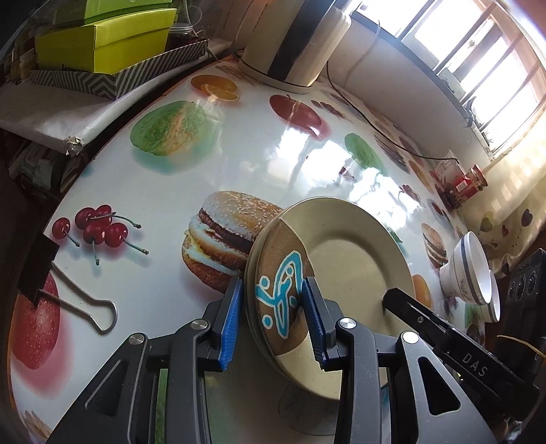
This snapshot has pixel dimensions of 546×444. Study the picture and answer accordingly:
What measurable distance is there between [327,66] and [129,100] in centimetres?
46.8

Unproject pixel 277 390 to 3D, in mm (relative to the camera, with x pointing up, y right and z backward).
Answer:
(-112, 3, -109)

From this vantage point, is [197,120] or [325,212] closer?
[325,212]

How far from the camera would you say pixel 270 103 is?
26.4 centimetres

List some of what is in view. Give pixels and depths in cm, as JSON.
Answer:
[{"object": "fruit-print table", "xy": [140, 177], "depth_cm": 14.3}]

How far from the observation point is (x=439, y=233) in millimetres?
306

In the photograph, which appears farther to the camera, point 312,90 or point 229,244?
point 312,90

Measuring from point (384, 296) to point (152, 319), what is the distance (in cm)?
17.0

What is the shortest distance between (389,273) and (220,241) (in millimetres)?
146

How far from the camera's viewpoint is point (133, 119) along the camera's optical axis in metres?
0.17

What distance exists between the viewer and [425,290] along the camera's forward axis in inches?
8.45

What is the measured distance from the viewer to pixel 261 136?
0.715 feet

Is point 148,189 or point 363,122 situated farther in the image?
point 363,122

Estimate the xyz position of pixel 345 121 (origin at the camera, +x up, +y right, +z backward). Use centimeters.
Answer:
(18.3, 13.1, -33.9)

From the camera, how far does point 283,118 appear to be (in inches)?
10.04

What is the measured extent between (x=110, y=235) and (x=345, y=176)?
0.25 m

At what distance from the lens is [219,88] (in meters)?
0.24

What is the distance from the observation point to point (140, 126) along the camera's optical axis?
0.537 feet
